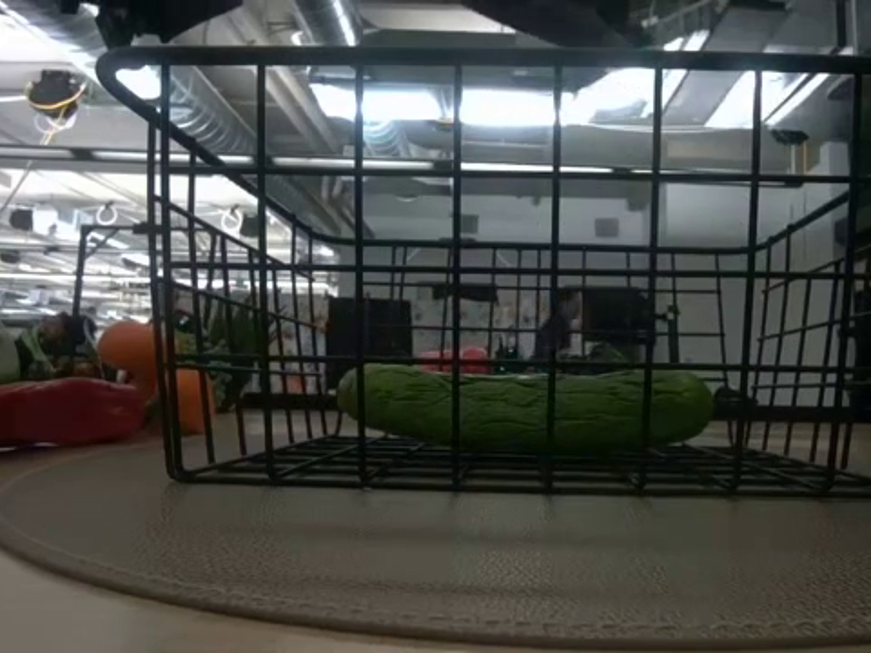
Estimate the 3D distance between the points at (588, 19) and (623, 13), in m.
0.03
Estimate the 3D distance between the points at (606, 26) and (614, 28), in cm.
0.7
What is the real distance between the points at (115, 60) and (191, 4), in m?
0.08
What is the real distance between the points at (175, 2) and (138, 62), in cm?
6.4
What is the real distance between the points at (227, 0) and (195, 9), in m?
0.03
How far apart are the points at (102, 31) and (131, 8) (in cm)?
6.6
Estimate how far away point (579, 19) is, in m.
0.45
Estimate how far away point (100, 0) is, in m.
0.44
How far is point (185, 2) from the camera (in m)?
0.50
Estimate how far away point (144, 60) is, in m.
0.52
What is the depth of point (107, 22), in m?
0.49
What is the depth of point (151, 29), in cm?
50.0
